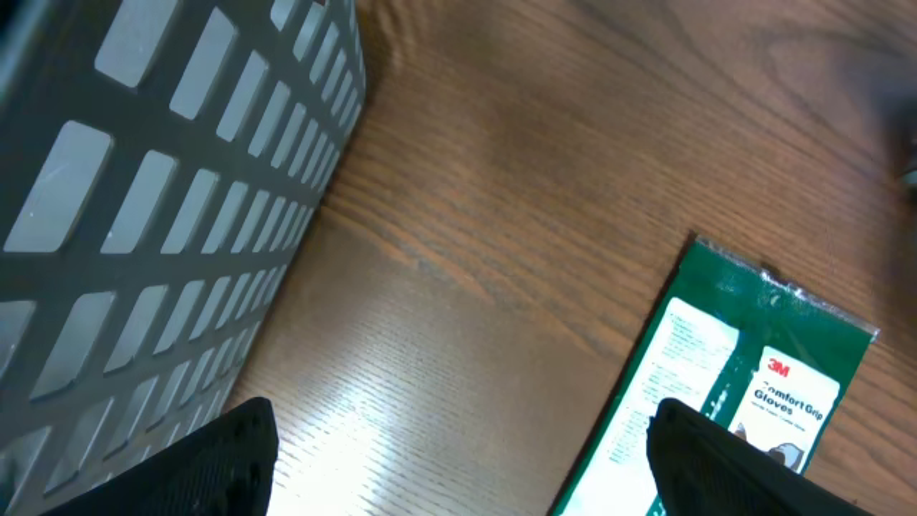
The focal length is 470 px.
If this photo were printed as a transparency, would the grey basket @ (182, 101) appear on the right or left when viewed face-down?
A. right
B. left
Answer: A
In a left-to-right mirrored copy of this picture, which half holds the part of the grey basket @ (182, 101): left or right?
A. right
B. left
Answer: A
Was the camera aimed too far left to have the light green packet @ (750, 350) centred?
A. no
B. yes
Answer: B
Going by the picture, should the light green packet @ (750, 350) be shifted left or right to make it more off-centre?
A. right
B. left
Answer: A
